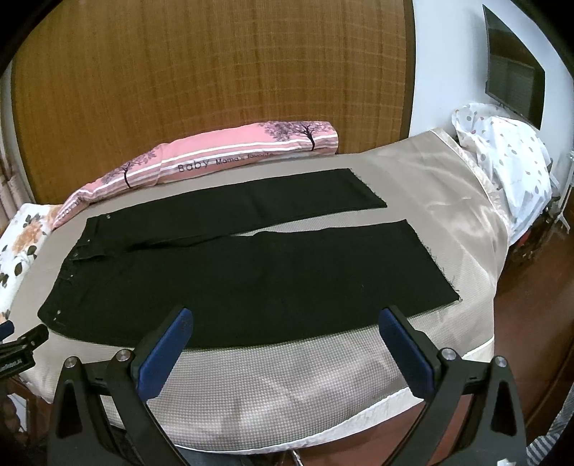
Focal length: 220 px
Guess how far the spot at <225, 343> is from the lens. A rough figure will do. 9 in
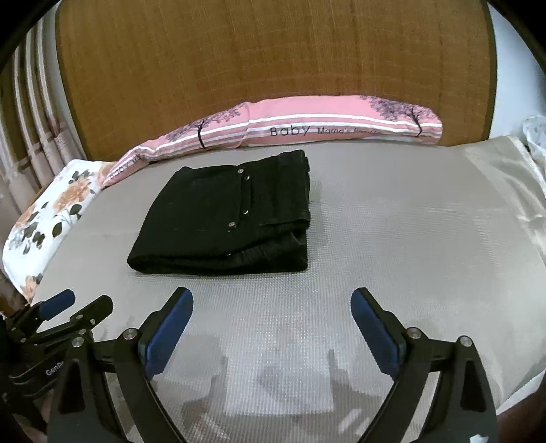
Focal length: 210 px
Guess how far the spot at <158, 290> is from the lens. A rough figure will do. 10 in
